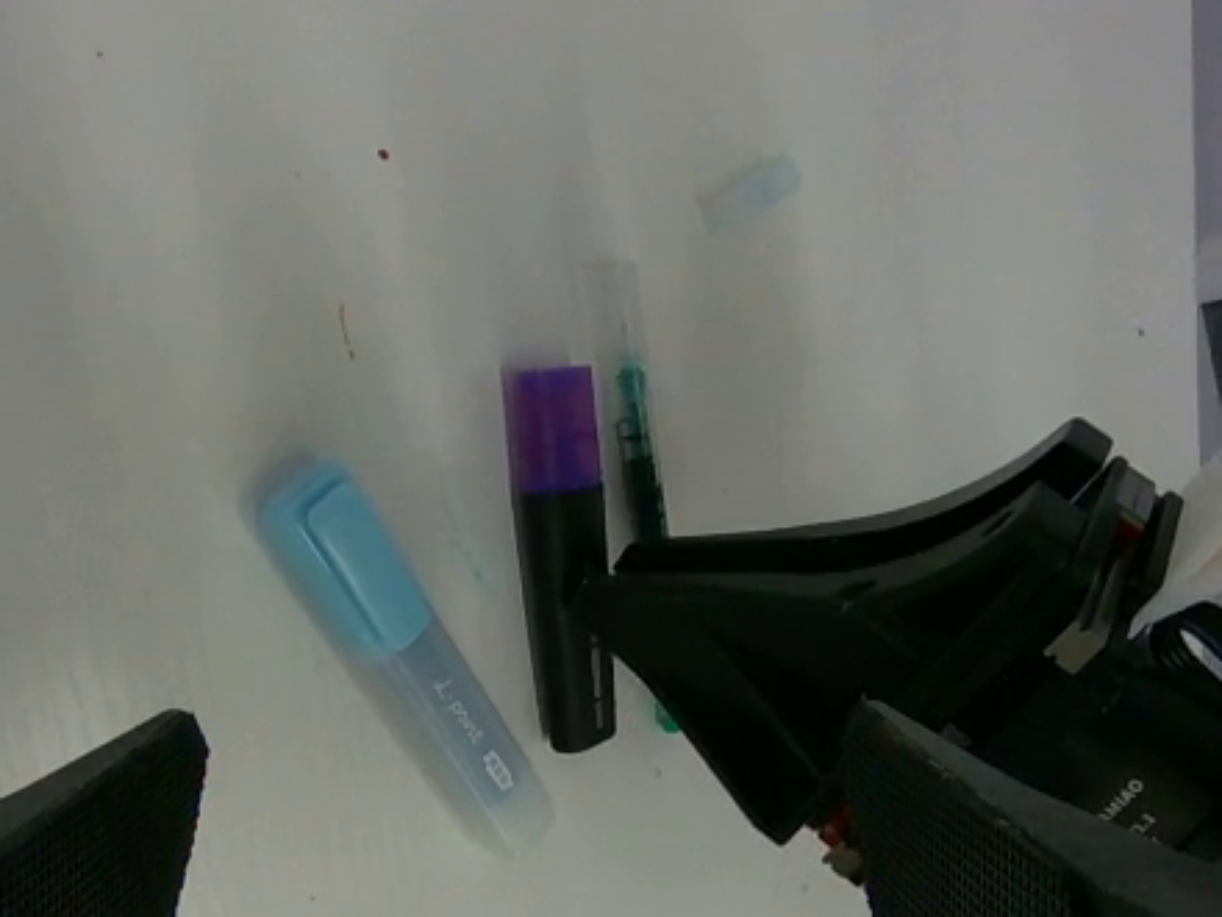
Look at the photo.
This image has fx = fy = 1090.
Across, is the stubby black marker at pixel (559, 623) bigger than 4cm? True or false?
false
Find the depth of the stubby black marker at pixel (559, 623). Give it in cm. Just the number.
29.4
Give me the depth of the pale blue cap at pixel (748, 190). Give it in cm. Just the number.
35.5
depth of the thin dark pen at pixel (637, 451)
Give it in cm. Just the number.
32.1
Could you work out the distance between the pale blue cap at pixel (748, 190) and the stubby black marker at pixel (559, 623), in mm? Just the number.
165
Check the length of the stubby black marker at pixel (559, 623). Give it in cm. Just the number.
10.5
